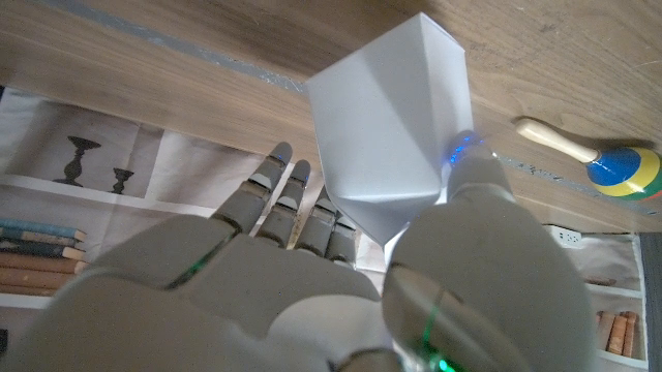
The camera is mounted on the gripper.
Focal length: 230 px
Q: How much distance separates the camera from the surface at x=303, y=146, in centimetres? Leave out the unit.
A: 40.4
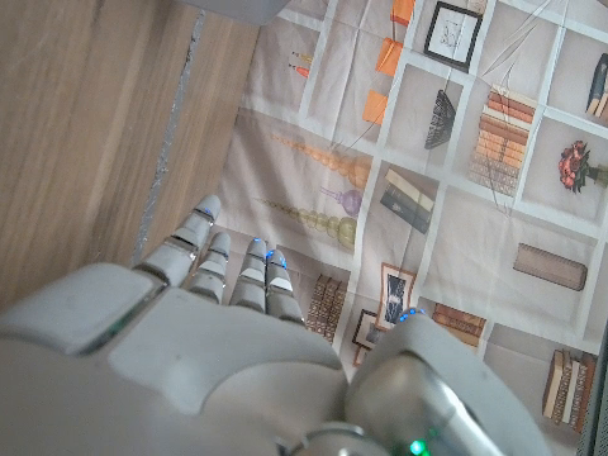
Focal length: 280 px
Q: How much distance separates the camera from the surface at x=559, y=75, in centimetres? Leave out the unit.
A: 60.2
